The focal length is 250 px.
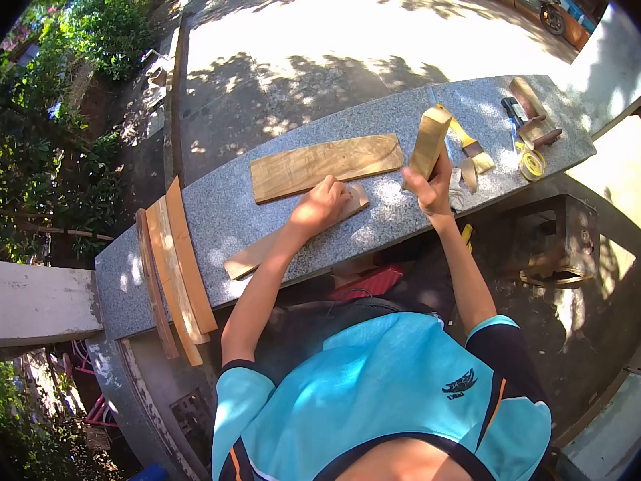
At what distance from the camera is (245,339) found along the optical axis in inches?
12.69

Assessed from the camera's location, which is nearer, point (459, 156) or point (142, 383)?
point (459, 156)

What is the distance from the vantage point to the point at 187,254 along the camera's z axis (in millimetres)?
497

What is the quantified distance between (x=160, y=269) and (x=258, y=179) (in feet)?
1.125

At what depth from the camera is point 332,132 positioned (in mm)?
493

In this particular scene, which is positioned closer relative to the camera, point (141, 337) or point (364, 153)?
point (364, 153)

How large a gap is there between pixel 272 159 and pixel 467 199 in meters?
0.407

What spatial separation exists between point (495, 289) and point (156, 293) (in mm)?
1353

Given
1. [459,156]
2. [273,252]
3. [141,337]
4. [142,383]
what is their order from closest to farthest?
1. [273,252]
2. [459,156]
3. [142,383]
4. [141,337]

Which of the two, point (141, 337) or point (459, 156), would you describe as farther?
point (141, 337)

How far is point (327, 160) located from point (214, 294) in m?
0.368

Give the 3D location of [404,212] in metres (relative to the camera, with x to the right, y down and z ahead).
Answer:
(0.156, -0.052, 0.441)

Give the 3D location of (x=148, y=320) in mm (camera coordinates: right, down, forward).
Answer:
(-471, 214, 526)

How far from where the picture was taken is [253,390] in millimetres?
253

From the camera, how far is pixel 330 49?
1.621 meters

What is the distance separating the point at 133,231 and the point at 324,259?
0.592m

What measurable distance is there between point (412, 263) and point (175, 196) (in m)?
0.614

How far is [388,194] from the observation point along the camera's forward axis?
1.479 feet

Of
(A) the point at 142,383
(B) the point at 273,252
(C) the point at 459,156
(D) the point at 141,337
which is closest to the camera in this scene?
(B) the point at 273,252

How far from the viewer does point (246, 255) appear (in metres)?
0.467

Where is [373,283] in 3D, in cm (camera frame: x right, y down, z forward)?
(13.6, 10.9, 61.4)

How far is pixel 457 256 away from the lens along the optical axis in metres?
0.322

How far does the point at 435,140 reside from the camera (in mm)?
244
